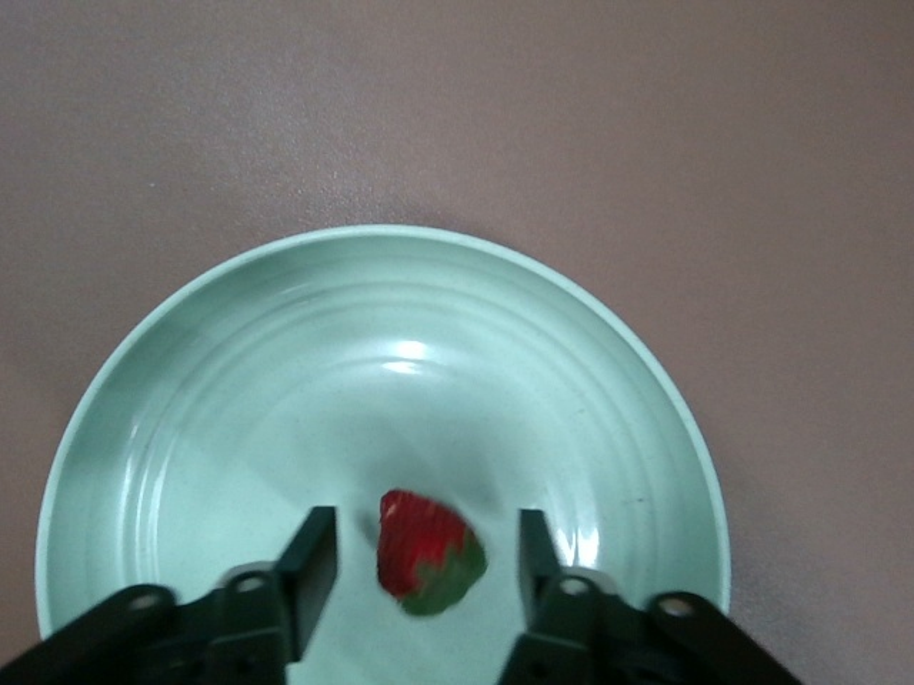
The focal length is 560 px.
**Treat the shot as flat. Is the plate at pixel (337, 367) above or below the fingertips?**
above

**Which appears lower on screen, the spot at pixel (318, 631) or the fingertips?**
the spot at pixel (318, 631)

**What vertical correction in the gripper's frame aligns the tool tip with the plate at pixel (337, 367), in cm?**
5.5 up

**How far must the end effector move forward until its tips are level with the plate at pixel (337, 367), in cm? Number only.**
1.6

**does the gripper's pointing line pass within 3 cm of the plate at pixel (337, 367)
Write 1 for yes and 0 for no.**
0

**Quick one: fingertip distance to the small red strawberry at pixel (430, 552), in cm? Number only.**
1.3

